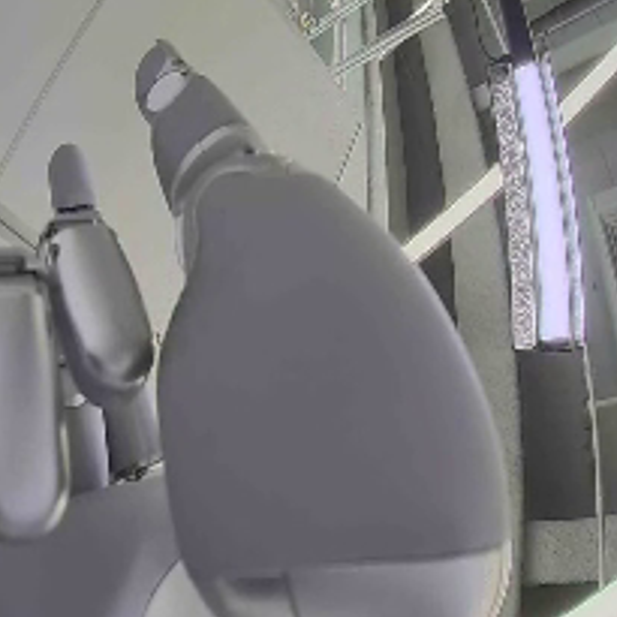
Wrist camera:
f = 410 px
The distance between the camera and the spot at (28, 10) comes out to 58.4 cm.
The depth at the spot at (489, 326) is 185.5 cm.
The spot at (489, 326) lies at a distance from the spot at (197, 37) of about 159.0 cm.
The distance from the camera to the spot at (58, 19) is 63.3 cm.
The picture puts the spot at (197, 37) at a depth of 86.0 cm.
The depth of the spot at (13, 7) is 56.0 cm.
The depth at the spot at (371, 164) is 210.2 cm.
The spot at (443, 100) appears at a camera distance of 232.1 cm.
